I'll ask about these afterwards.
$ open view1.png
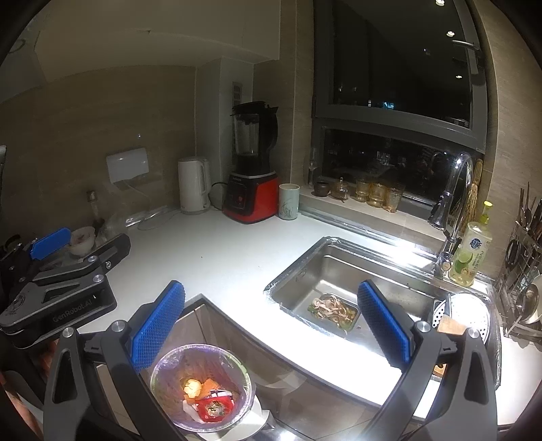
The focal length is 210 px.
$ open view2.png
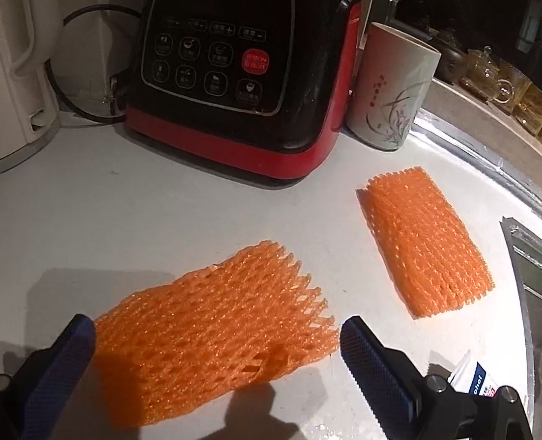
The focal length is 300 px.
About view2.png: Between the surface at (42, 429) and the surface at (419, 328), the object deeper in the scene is the surface at (419, 328).
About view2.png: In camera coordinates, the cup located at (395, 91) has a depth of 29 cm.
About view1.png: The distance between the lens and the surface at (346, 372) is 31 cm.
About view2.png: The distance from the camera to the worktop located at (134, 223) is 20 cm.
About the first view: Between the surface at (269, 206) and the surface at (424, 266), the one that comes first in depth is the surface at (424, 266).
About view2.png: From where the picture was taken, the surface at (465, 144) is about 39 cm away.
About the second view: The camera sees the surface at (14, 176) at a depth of 21 cm.
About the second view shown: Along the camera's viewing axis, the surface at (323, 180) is 28 cm out.
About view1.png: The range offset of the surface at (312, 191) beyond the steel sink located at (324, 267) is 16 cm.
